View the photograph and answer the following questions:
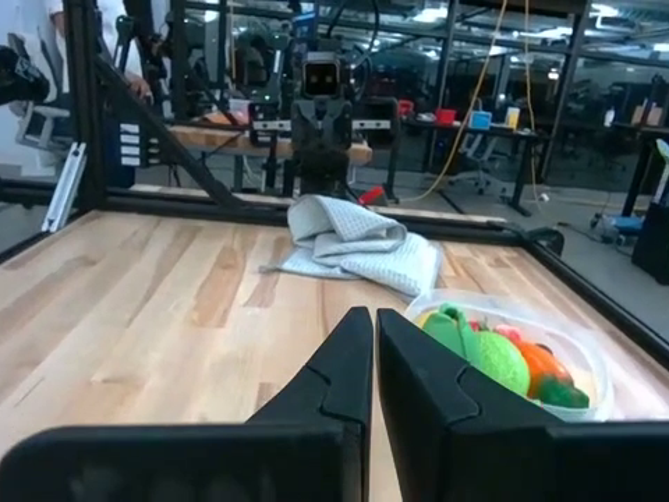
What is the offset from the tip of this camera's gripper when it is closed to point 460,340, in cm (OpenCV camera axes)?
(7.7, 4.5, 21.0)

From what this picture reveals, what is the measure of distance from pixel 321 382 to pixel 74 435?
3.8 centimetres

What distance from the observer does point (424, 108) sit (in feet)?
13.771

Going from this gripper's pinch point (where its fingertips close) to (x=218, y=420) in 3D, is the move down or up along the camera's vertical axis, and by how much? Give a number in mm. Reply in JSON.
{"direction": "down", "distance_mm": 104}

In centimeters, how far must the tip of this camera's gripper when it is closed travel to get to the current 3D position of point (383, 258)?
49.8

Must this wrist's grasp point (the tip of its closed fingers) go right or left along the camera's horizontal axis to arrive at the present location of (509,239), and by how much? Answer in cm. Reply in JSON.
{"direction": "right", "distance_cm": 29.0}

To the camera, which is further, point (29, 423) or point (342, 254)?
point (342, 254)

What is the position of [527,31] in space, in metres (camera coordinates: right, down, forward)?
(1.727, -1.962, 4.018)

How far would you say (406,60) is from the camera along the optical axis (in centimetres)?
410.5

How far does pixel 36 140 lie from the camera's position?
3.191 m

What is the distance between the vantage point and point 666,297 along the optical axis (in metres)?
2.678

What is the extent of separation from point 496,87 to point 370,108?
404.2 centimetres

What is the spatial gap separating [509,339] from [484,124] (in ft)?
12.516

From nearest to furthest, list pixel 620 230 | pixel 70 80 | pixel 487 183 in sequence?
pixel 70 80, pixel 620 230, pixel 487 183

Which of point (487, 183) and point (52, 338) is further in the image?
point (487, 183)

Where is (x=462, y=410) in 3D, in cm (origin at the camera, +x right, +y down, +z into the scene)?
(1.8, 2.2, 6.2)

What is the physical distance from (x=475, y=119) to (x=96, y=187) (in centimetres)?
365.3

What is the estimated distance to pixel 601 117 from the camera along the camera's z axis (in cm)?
419.4

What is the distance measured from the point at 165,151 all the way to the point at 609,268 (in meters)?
3.166

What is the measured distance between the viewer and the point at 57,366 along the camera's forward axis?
36.5 cm

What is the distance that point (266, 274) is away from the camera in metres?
0.573

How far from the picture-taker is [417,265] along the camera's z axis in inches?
23.13

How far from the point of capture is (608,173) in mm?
4402

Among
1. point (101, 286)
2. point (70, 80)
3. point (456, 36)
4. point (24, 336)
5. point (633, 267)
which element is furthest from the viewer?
point (456, 36)

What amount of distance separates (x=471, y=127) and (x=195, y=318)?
381.7cm

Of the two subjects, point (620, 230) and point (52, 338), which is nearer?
point (52, 338)

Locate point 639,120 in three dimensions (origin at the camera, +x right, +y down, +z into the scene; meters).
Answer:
(2.574, -1.100, 3.777)
